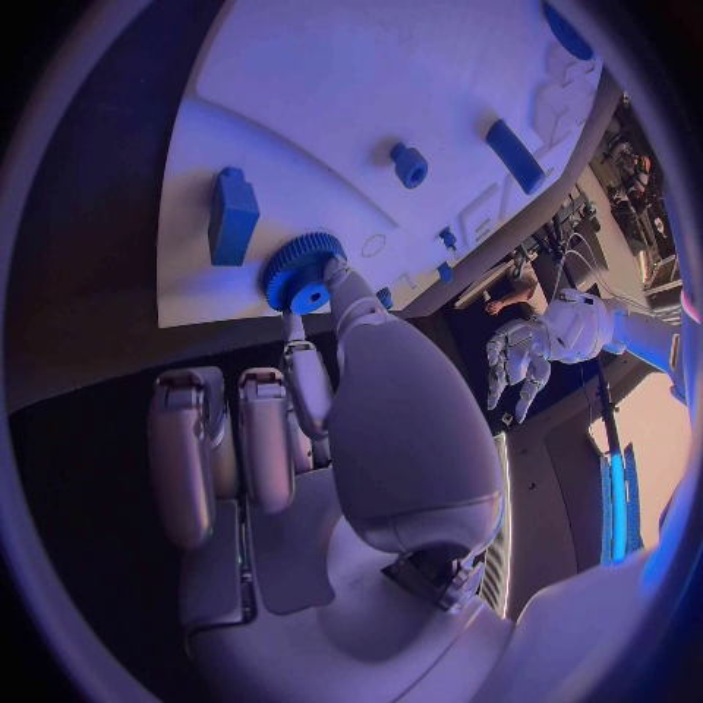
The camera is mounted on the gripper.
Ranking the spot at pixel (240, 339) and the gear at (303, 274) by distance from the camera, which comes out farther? The spot at pixel (240, 339).
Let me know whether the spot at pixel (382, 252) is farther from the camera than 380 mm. No.
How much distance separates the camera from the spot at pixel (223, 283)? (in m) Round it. 0.10 m.
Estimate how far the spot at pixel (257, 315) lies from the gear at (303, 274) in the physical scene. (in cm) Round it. 6 cm.
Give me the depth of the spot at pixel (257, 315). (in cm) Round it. 15 cm.
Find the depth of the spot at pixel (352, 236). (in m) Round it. 0.13 m.
